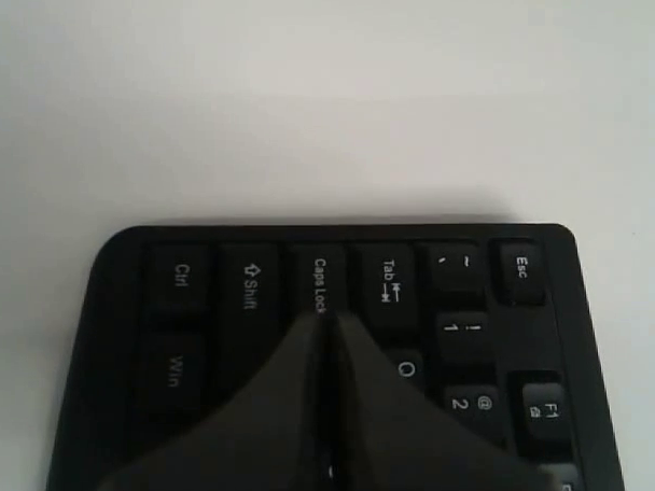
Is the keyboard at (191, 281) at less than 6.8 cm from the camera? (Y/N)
N.
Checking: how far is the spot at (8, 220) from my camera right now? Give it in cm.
Approximately 16.1 cm.
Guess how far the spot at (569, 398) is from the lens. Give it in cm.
Approximately 14.2 cm.
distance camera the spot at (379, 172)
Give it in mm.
Approximately 180 mm.
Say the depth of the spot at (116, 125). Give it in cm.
Approximately 17.4 cm.
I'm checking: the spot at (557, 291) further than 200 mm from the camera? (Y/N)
N.
